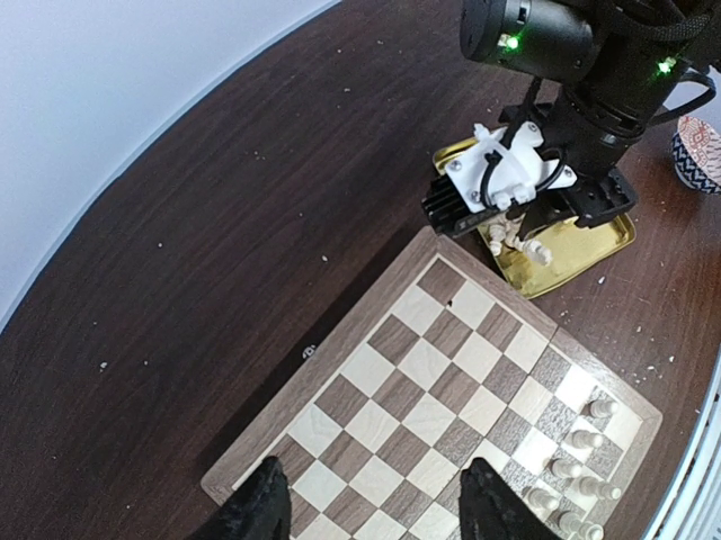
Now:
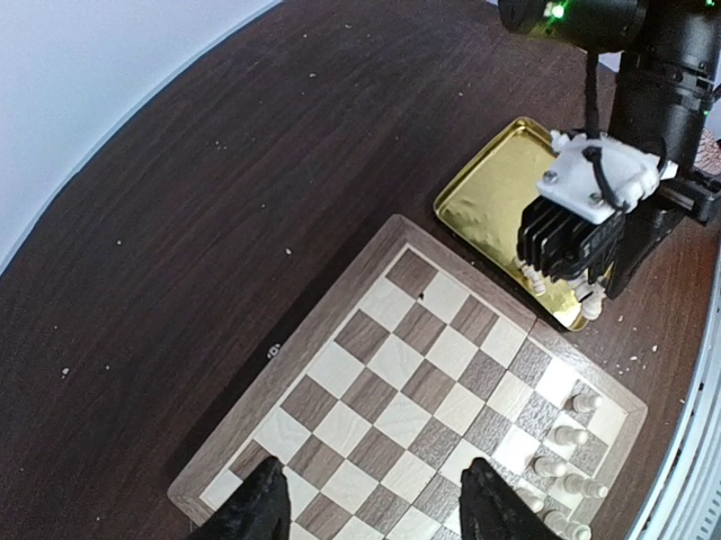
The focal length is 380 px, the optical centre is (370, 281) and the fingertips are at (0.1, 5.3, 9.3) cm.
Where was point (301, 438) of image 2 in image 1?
[333, 433]
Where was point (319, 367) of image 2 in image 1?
[352, 367]
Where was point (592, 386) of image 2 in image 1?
[609, 393]
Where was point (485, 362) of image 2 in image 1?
[508, 366]
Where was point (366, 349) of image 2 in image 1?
[397, 351]
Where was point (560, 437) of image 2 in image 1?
[577, 440]
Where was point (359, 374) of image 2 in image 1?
[390, 374]
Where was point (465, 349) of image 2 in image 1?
[490, 354]
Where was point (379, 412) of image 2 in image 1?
[407, 411]
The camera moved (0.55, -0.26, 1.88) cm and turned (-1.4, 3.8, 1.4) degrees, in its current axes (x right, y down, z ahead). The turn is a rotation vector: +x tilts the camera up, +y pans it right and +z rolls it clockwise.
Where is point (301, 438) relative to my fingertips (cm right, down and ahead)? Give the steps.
Match in image 1: (333, 433)
Lens distortion: too large to triangulate
Depth ~ 24.6 cm
Right of the camera ~ -4.8 cm
Down from the camera ~ 10.9 cm
From the fingertips = (right, down, depth) - fingertips = (-4.8, 10.9, 24.6) - (0.1, 5.3, 9.3) = (-4.9, 5.6, 15.3) cm
Between the fingers? no
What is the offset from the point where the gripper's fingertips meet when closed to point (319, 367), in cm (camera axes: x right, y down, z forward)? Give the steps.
Match in image 1: (352, 367)
Lens distortion: too large to triangulate
Depth ~ 26.2 cm
Right of the camera ~ -3.6 cm
Down from the camera ~ 6.1 cm
From the fingertips = (right, down, depth) - fingertips = (-3.6, 6.1, 26.2) - (0.1, 5.3, 9.3) = (-3.7, 0.8, 16.9) cm
Between the fingers? no
